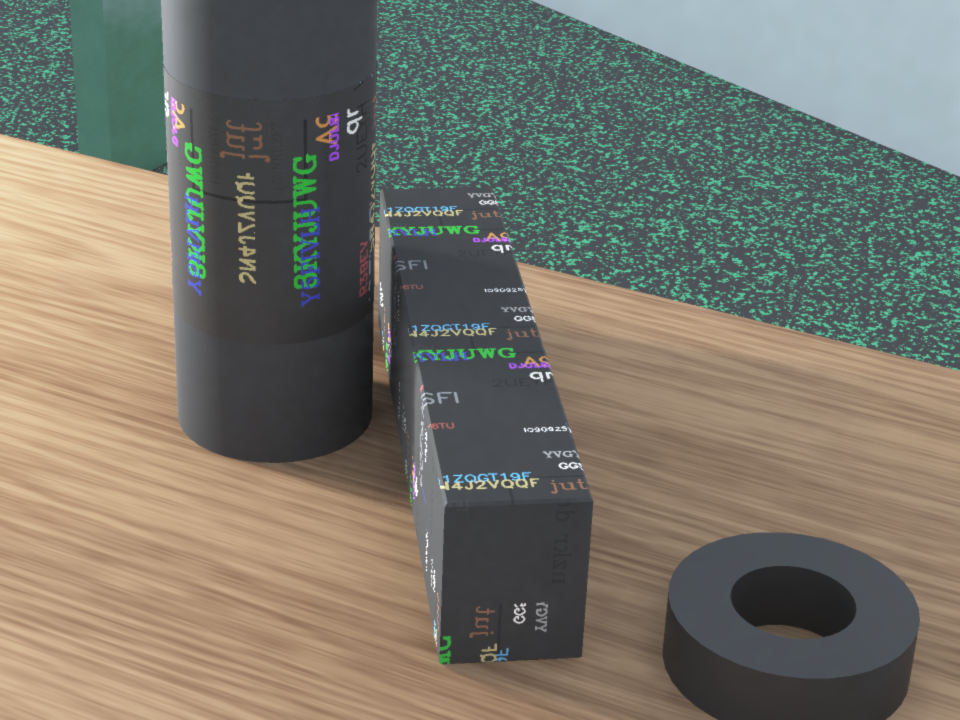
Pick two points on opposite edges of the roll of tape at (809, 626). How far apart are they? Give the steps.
Real span ≈ 6.3 cm
Edges: (665, 626), (918, 626)
Span in pixels = 918 − 665 = 253 px
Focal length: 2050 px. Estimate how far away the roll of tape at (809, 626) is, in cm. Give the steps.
Distance from the camera = focal length × real span ÷ span in pixels = 2050 × 6.3 ÷ 253 = 51.0 cm
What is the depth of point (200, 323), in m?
0.59
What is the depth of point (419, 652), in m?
0.53
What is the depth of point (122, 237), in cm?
74.1
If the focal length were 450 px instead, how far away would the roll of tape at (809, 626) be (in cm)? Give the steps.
Distance from the camera = focal length × real span ÷ span in pixels = 450 × 6.3 ÷ 253 = 11.2 cm
